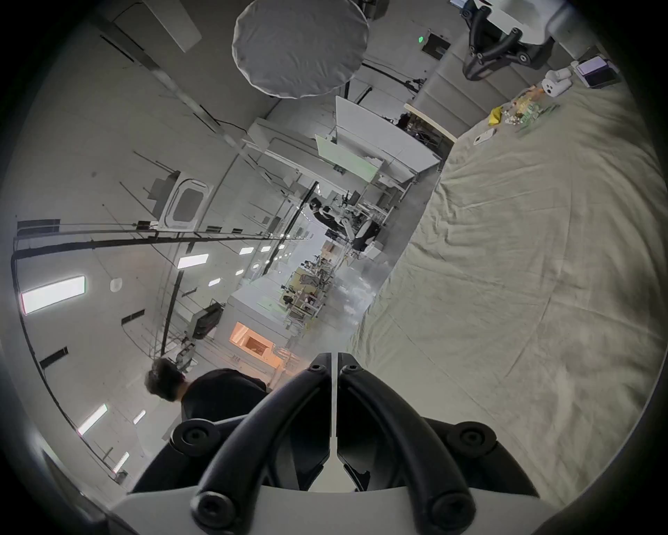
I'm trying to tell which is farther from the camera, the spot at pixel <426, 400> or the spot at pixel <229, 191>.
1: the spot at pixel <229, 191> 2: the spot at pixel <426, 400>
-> 1
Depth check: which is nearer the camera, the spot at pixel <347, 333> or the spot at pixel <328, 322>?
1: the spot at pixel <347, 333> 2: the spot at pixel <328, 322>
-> 1
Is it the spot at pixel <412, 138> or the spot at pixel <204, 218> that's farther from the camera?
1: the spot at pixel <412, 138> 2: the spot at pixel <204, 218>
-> 2
